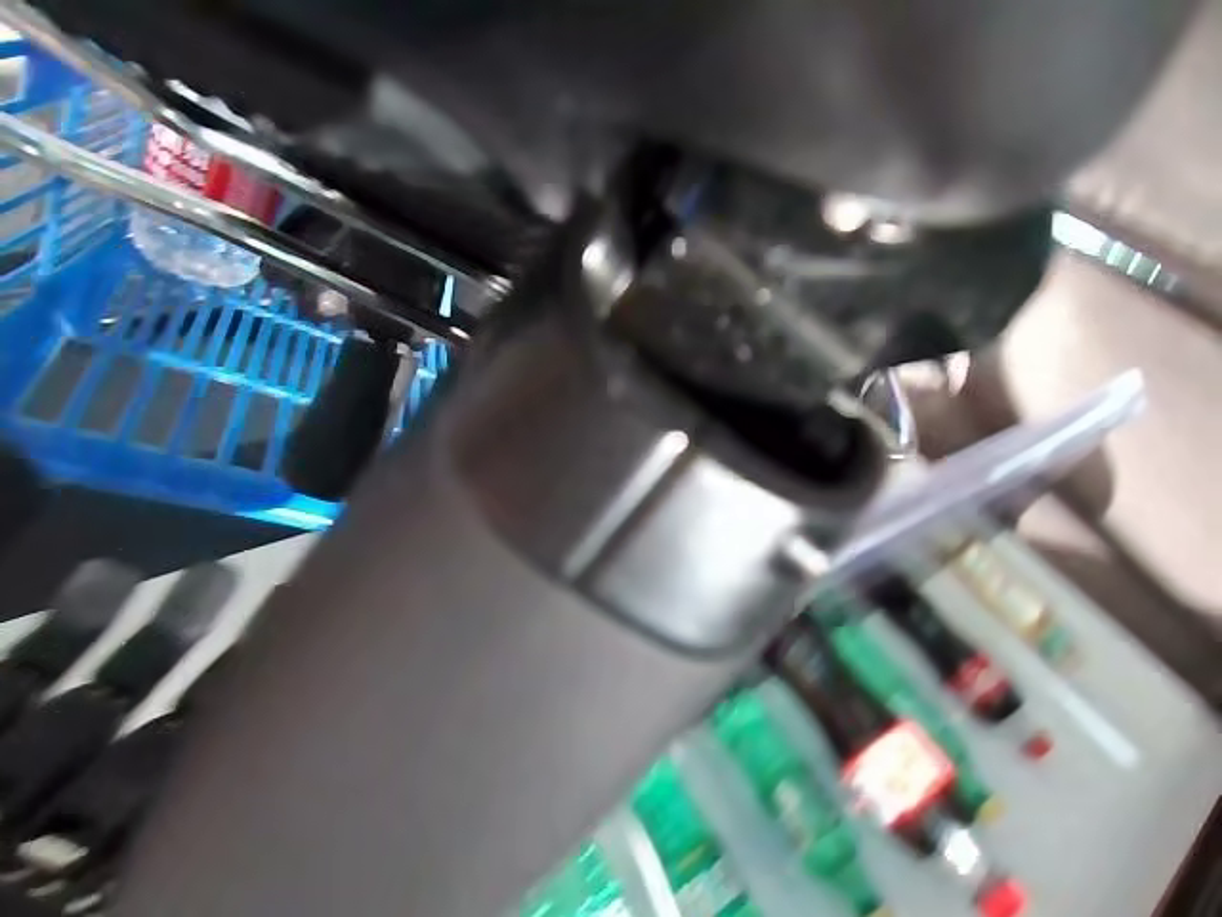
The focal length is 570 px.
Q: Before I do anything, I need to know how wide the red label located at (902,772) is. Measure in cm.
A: 6.0 centimeters
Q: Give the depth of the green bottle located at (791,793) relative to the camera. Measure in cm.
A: 52.1 centimeters
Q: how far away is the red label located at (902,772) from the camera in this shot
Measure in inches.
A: 14.3 inches
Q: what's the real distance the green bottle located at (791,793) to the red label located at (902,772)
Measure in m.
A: 0.187 meters
